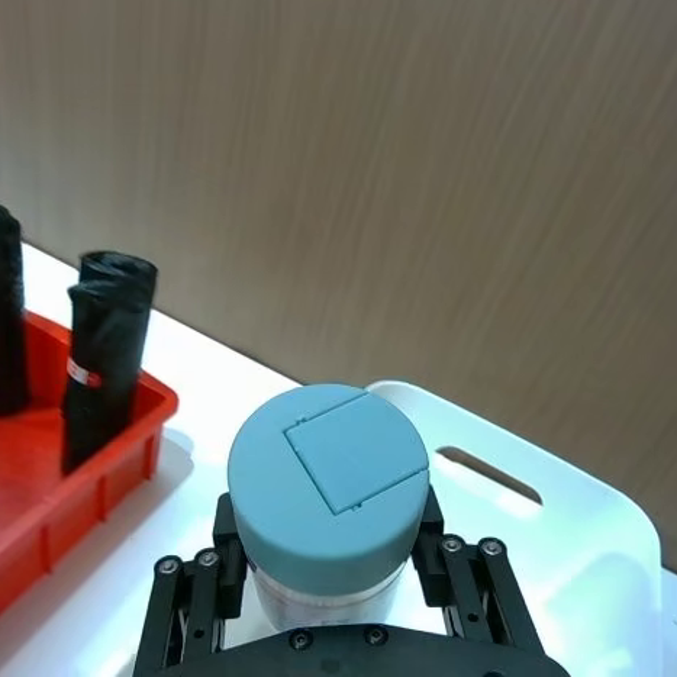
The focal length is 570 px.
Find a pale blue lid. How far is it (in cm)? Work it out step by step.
Location: (326, 460)
Edge pixels: (328, 384), (328, 593)
Size in the image = 593 - 384 = 209 px
Actual size ≈ 4.8 cm
Depth = focal length × actual size / size in the image = 570 × 4.8 / 209 = 13.1 cm
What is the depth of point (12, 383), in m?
0.425
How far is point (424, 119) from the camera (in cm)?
40.7
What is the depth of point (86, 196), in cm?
58.6
